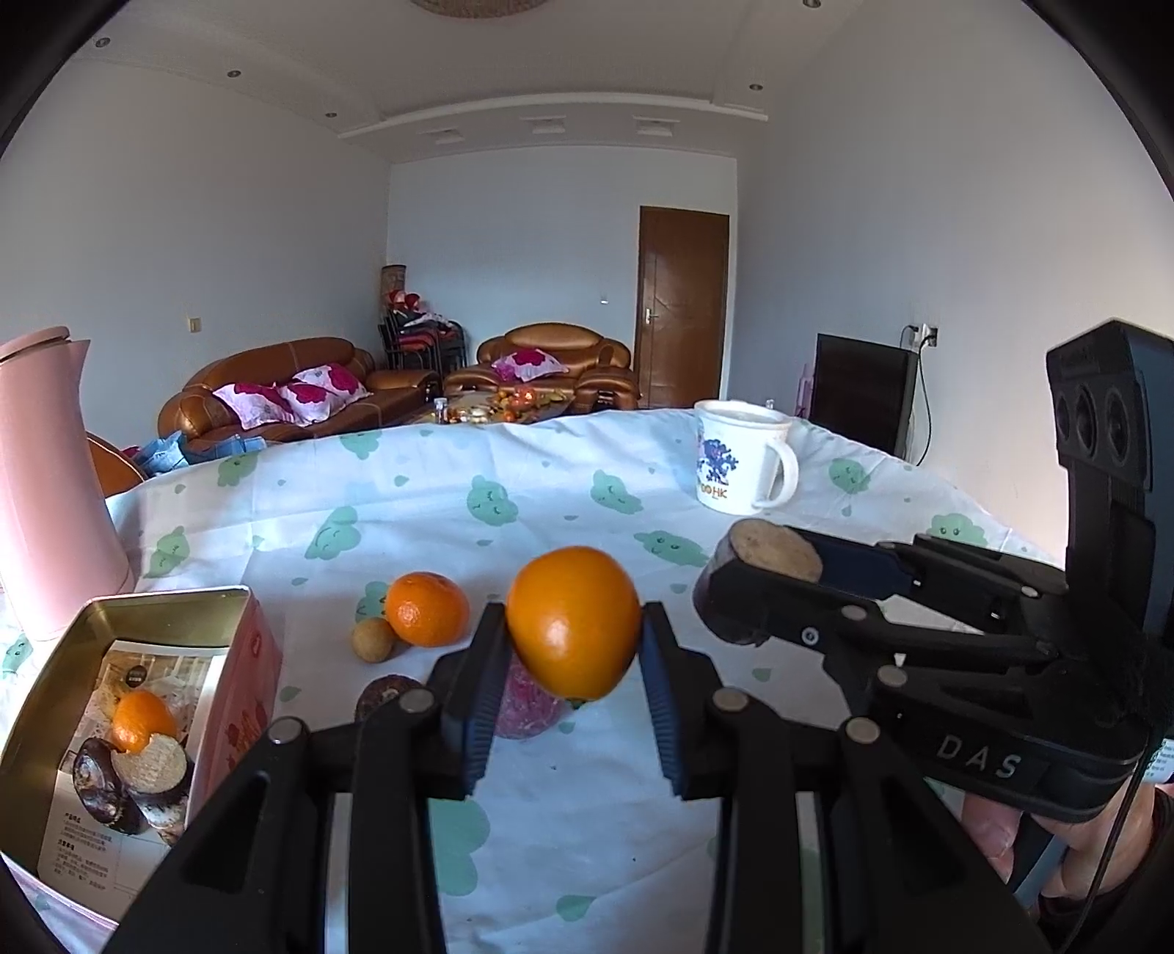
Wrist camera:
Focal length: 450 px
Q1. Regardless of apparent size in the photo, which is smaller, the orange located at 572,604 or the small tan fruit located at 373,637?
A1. the small tan fruit

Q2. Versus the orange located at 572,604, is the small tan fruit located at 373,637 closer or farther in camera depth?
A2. farther

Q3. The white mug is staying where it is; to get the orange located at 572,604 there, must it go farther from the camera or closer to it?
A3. farther

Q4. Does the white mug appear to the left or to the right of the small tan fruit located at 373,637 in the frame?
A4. right

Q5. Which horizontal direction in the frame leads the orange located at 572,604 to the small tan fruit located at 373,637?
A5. left

